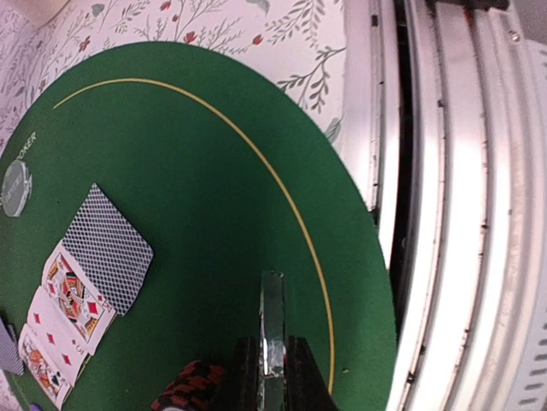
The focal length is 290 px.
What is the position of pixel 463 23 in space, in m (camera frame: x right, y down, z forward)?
(0.132, -0.122, 0.143)

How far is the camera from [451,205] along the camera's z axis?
14.0 centimetres

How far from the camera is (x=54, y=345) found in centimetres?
19.4

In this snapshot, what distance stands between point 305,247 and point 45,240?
0.23m

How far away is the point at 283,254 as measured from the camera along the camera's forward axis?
15.9cm

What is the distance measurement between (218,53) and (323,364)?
20.9 cm

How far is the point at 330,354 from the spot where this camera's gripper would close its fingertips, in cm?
7.1

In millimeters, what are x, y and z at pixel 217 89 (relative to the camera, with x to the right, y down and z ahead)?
(-35, -73, 179)

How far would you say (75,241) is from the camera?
195 millimetres

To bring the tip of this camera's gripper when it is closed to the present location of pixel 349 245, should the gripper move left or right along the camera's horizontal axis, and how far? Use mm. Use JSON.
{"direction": "right", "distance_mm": 42}

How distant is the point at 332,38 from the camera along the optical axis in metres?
0.17

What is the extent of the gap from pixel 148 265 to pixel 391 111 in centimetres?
17.8

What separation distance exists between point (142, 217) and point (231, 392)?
150 millimetres

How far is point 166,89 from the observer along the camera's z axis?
0.19 metres

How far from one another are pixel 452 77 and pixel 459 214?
0.276ft

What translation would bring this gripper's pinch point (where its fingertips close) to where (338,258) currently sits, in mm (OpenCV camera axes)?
(35, -22, 58)

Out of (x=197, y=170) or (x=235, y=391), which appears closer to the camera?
(x=235, y=391)

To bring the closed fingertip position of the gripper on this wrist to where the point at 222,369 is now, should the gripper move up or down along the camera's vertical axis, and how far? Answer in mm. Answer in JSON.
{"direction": "down", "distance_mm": 50}

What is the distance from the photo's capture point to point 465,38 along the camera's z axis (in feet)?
0.47

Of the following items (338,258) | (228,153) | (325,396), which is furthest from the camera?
(228,153)

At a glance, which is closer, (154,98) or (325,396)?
(325,396)

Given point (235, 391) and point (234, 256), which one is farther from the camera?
point (234, 256)

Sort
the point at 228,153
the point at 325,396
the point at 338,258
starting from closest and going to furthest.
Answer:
the point at 325,396 < the point at 338,258 < the point at 228,153

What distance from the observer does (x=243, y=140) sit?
0.561ft

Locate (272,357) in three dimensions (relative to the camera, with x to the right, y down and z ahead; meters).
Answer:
(0.000, 0.045, 0.077)

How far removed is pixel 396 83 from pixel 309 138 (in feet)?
0.22

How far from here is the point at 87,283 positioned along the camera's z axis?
190 mm
